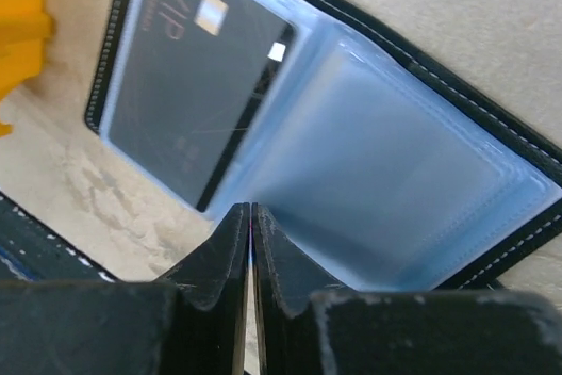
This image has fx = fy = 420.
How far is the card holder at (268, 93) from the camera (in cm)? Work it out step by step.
Physical size ~ 15.8 cm
Edges: (112, 5), (515, 261)
Size in pixels = sqrt((515 - 112)**2 + (261 - 5)**2) = 477 px
Distance = focal length * physical size / size in pixels = 420 * 15.8 / 477 = 13.9 cm
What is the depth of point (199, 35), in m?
0.138
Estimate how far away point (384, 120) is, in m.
0.116
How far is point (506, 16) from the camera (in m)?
0.101
